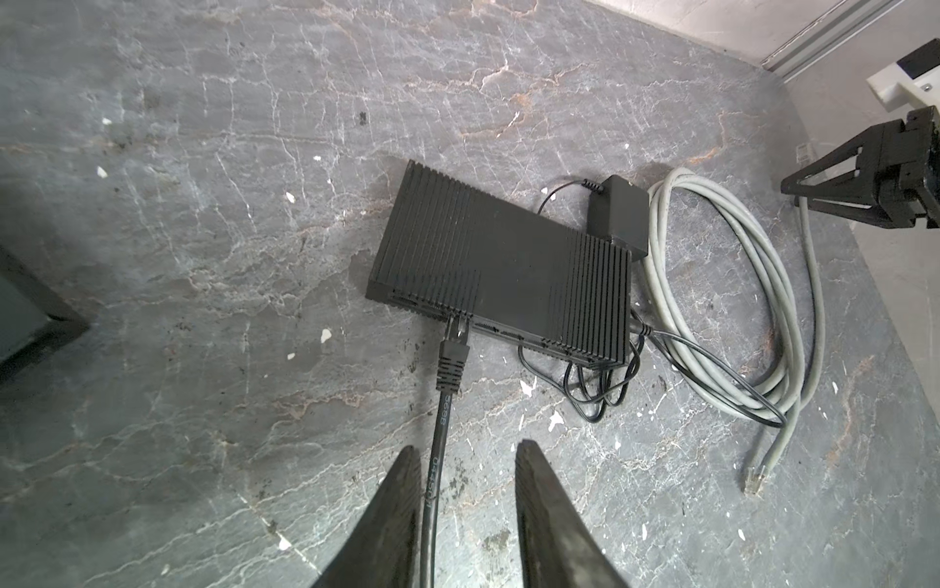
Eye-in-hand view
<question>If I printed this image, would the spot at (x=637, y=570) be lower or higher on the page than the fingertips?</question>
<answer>Lower</answer>
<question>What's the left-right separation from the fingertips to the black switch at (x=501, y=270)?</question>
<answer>1.9 centimetres right</answer>
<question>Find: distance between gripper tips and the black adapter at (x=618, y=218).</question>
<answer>About 18.6 centimetres</answer>
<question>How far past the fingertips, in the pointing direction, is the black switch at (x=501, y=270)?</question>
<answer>About 9.4 centimetres</answer>
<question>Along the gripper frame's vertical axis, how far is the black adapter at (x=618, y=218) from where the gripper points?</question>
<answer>2.2 centimetres up</answer>
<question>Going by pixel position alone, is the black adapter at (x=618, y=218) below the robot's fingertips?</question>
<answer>No</answer>
